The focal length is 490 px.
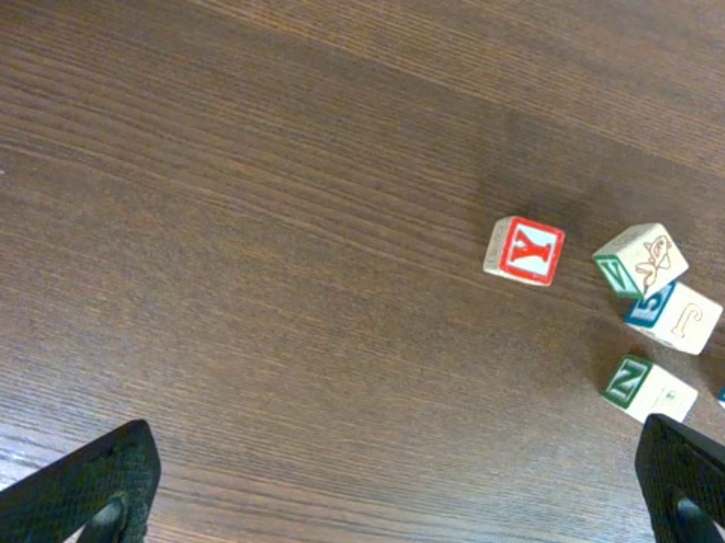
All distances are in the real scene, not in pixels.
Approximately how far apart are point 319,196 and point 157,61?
4.52 inches

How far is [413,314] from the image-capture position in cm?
27.9

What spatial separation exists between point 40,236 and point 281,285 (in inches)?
5.18

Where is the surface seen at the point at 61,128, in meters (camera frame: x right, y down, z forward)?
(-0.162, -0.077, 0.277)

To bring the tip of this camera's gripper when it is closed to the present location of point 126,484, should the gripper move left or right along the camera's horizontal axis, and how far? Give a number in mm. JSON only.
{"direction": "left", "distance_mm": 47}

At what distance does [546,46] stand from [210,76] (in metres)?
0.192

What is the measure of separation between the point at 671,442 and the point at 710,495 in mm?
12

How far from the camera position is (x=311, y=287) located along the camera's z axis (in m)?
0.278

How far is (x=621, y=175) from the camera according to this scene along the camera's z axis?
0.915ft

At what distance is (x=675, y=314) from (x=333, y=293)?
0.611 feet

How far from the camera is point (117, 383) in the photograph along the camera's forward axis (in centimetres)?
27.8

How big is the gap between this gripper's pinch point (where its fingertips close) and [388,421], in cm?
19.1

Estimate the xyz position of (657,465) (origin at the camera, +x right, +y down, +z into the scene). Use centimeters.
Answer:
(5.3, 3.5, 8.4)

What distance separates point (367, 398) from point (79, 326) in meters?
0.162

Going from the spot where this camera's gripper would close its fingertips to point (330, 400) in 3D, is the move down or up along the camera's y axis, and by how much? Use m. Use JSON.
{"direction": "down", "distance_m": 0.039}

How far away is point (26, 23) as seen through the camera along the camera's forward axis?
0.277 m

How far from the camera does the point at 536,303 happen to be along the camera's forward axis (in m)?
0.279

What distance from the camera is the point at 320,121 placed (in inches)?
10.94

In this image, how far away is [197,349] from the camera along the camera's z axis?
0.278 meters

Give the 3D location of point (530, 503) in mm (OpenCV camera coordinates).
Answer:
(99, 137, 280)

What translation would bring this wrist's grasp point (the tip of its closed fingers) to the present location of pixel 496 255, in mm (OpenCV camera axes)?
(65, -42, 162)

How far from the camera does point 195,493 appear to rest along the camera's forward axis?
27.8 centimetres
